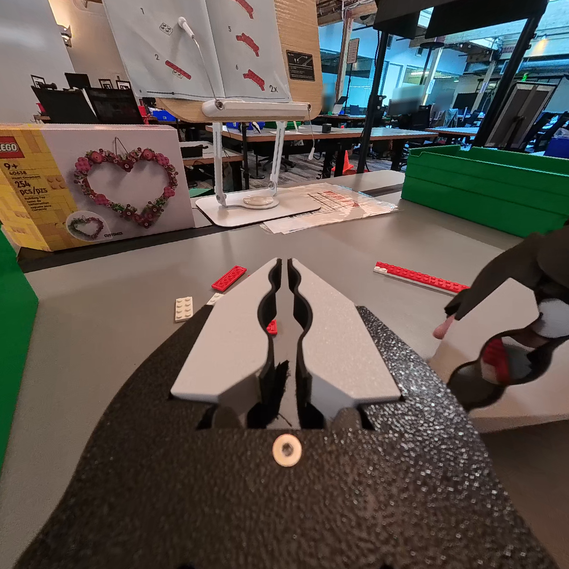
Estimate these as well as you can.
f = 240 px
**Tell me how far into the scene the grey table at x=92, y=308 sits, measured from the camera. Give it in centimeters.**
24.1

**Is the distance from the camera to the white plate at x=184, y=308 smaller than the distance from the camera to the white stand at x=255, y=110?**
Yes.

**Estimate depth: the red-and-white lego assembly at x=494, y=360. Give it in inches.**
8.0

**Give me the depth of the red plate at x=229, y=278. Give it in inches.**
11.2

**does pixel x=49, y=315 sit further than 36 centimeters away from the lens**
No.

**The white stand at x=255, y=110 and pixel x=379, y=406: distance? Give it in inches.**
17.0

